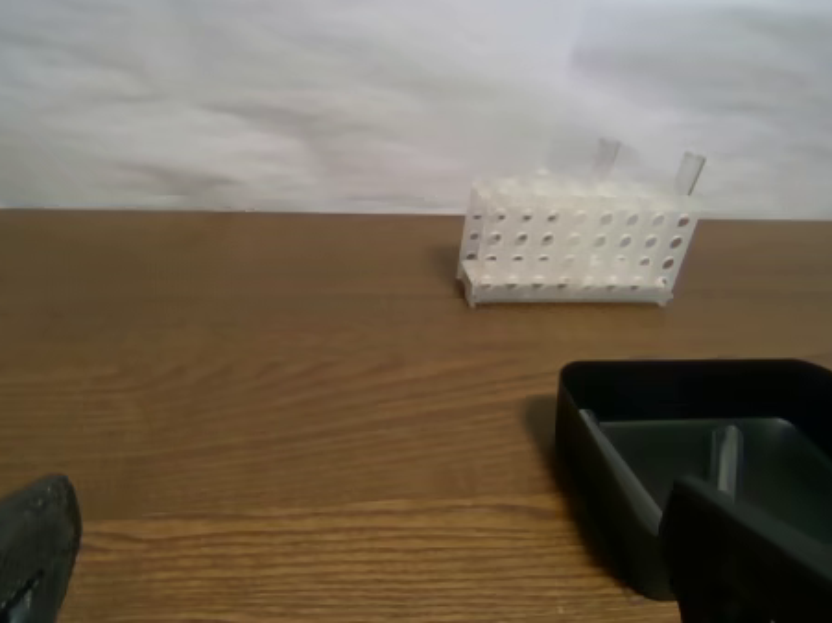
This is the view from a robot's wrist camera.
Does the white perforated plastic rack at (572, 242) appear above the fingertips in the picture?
yes
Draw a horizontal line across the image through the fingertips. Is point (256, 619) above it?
no
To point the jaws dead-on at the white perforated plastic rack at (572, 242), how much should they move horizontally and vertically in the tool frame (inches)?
6.1 inches to the right, 4.0 inches down
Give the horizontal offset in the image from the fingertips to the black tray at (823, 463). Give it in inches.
10.6 inches to the right
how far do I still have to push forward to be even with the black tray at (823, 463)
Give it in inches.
8.3 inches
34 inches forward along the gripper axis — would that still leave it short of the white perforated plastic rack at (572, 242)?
no
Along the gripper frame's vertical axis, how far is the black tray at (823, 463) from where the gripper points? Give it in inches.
6.9 inches down
